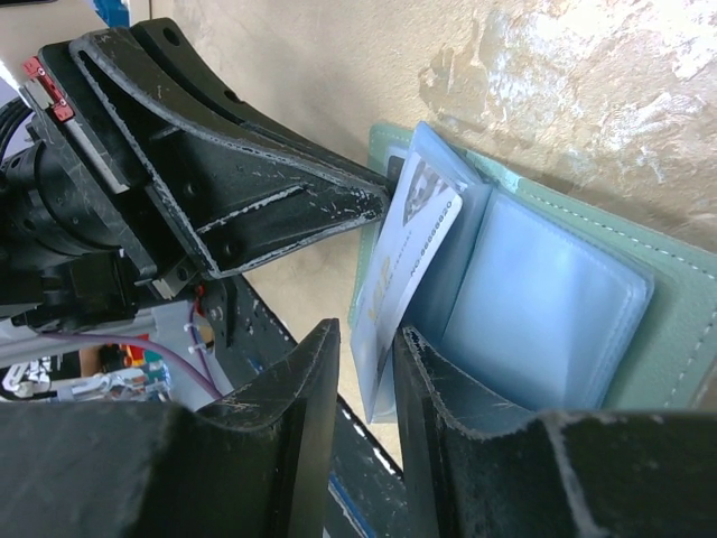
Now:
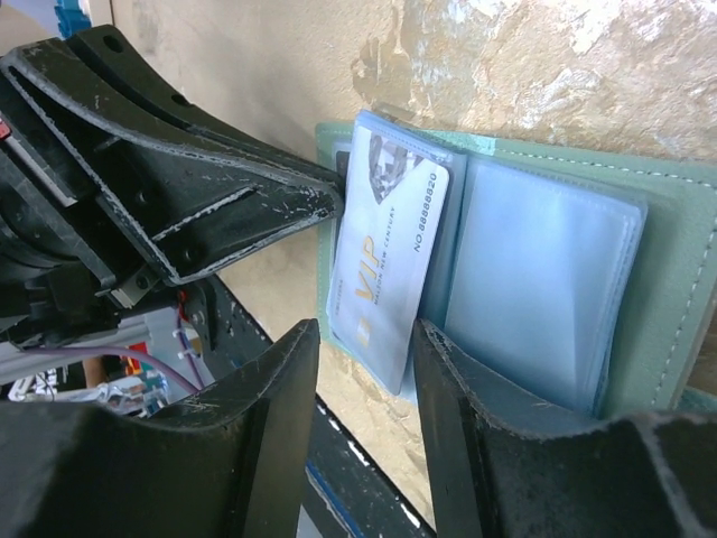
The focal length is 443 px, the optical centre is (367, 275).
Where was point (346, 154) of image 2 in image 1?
[401, 160]
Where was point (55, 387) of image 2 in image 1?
[48, 374]
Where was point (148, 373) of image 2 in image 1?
[151, 365]
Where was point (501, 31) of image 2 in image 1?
[595, 52]
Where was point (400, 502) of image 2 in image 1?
hidden
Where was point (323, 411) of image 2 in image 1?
[347, 416]
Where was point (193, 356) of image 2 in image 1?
[203, 352]
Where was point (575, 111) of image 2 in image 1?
[671, 135]
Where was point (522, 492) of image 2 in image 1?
on the gripper
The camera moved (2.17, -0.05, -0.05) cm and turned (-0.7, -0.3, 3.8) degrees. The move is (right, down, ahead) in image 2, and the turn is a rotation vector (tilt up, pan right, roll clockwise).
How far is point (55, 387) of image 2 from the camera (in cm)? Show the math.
Same point in image 1: (48, 374)
Lens distortion: small
Without the rotation = (48, 374) rotated by (0.7, 0.3, -3.8) degrees = (59, 389)
Shift in x = 59 - 55 = 4 px, too small to triangulate
Depth by eye ≈ 163.4 cm
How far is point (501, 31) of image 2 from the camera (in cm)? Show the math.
Same point in image 1: (595, 52)
Lens distortion: small
Without the rotation = (595, 52) rotated by (0.7, 0.3, -3.8) degrees = (584, 30)
Shift in x = 584 - 501 = 83 px
Pixels from centre = 584 - 367 = 217 px
Depth = (focal length · move right - pixels from centre · move ahead) / shift = (443 · 2.17 - 217 · (-0.05)) / 83 = (961.31 - (-10.85)) / 83 = 972.16 / 83 = 11.7 cm
